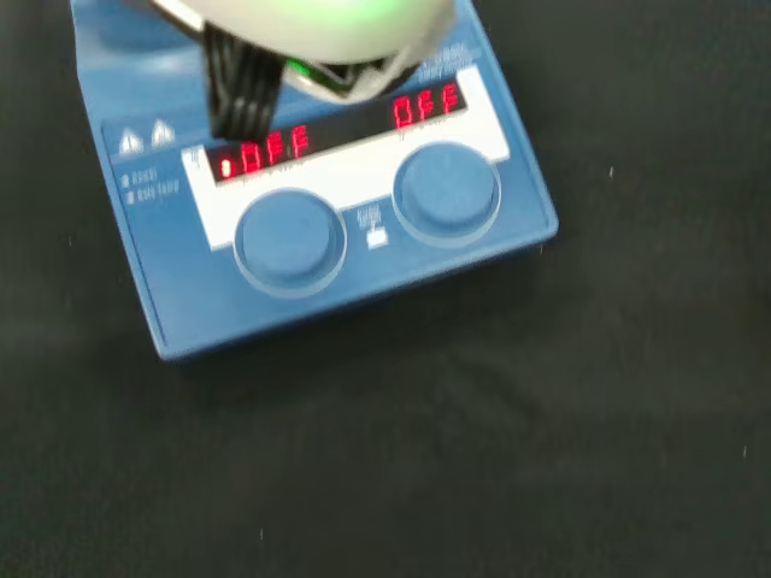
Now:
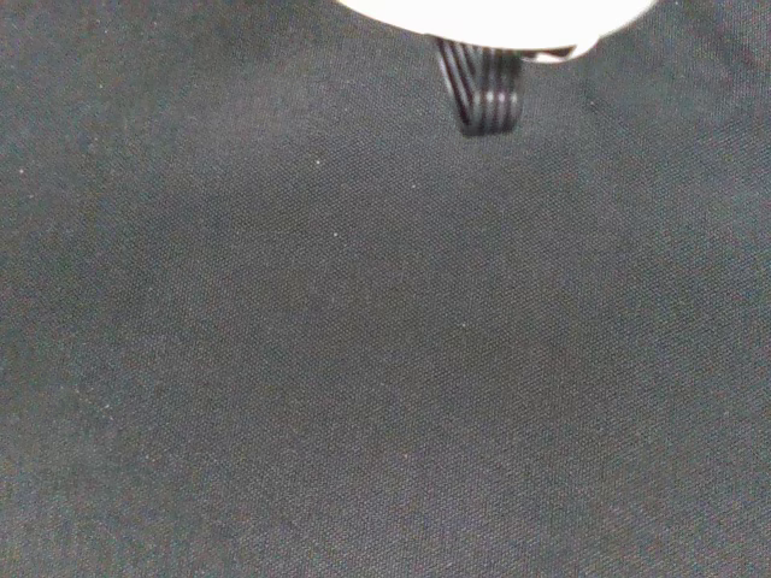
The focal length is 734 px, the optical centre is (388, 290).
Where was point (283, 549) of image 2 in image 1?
out of view
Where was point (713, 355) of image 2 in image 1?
out of view
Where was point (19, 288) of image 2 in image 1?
out of view
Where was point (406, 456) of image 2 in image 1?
out of view
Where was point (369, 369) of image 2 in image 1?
out of view
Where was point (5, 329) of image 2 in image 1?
out of view
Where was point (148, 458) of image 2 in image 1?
out of view
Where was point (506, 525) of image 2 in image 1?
out of view
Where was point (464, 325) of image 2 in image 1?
out of view
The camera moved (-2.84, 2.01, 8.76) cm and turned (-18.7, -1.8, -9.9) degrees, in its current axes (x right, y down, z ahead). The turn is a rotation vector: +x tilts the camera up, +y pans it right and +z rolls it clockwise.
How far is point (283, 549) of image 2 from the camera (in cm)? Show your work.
Same point in image 1: out of view, so can't triangulate
Estimated depth: about 16.5 cm
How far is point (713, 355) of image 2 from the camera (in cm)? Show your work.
Same point in image 1: out of view, so can't triangulate
Estimated depth: about 17.3 cm
